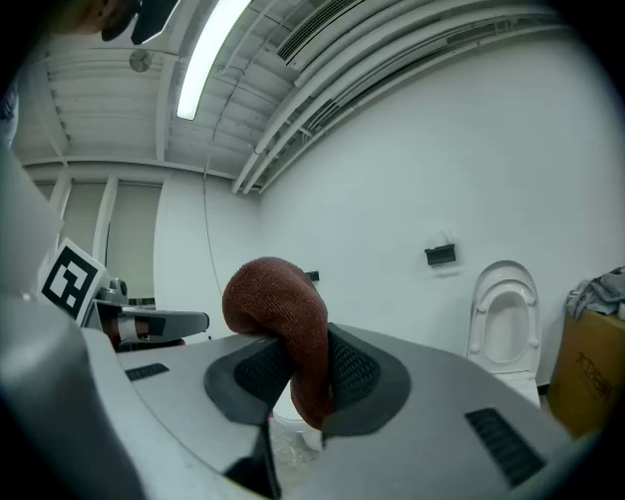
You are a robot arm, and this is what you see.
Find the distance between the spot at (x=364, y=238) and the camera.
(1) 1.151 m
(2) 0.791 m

(1) 1.151 m

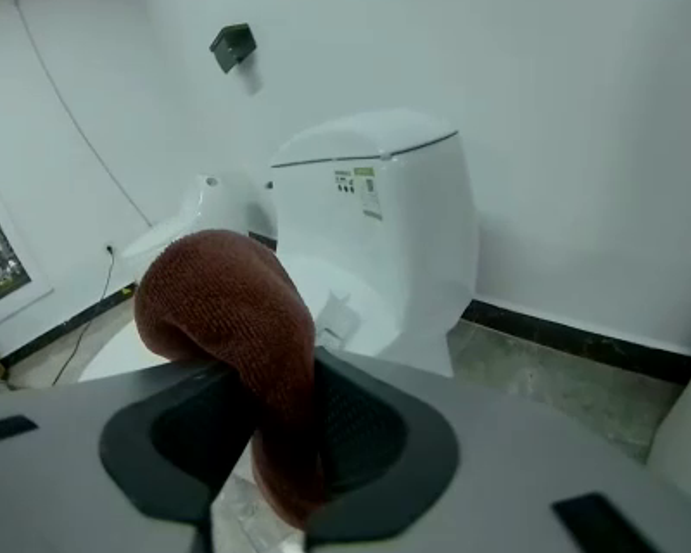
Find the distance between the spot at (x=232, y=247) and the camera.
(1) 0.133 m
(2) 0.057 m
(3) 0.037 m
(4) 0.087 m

(4) 0.087 m

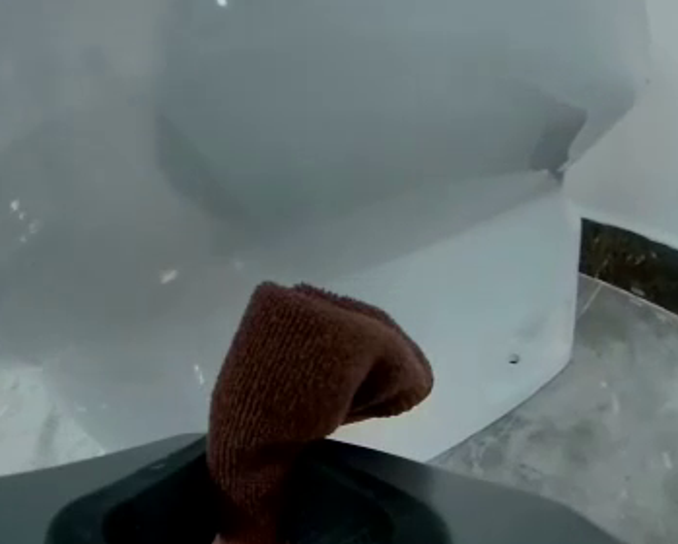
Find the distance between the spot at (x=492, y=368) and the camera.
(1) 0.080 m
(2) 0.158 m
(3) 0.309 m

(3) 0.309 m

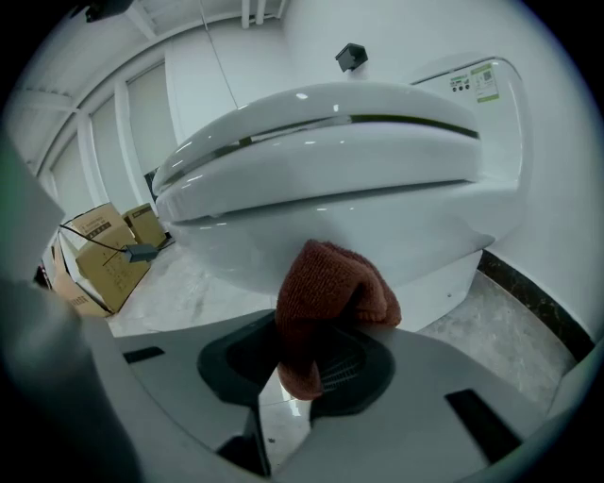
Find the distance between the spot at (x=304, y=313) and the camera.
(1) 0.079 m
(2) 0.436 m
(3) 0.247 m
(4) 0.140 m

(1) 0.079 m

